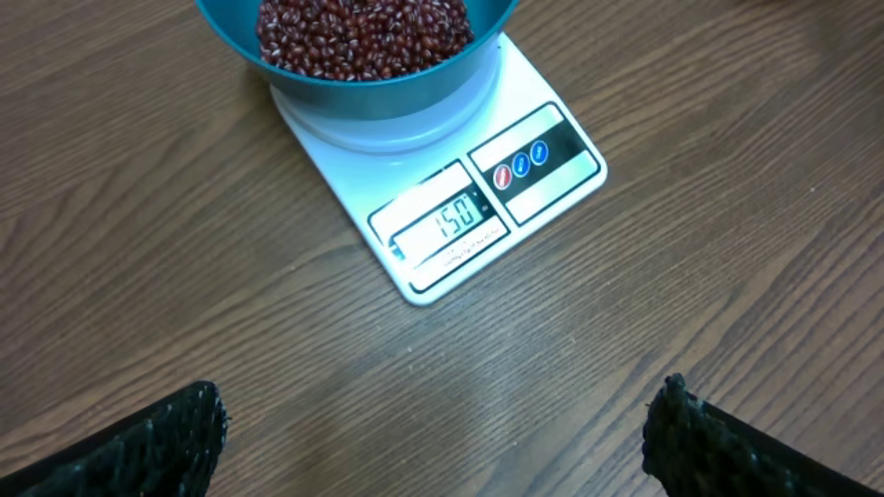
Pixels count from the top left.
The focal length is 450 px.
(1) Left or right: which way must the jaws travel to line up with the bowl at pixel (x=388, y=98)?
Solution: The lateral correction needed for the bowl at pixel (x=388, y=98) is to the left.
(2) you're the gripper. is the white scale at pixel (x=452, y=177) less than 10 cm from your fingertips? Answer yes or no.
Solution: no
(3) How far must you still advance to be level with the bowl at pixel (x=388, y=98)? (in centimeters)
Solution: The fingertips would draw level with the bowl at pixel (x=388, y=98) after a forward move of 15.4 cm.
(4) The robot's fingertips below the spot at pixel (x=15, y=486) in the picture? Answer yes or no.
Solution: No.
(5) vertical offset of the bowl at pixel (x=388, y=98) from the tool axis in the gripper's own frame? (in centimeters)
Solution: In the eye-in-hand camera, the up/down gap between the gripper's aim and the bowl at pixel (x=388, y=98) is 4.3 cm up.
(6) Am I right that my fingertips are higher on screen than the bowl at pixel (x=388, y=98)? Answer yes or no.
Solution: No.
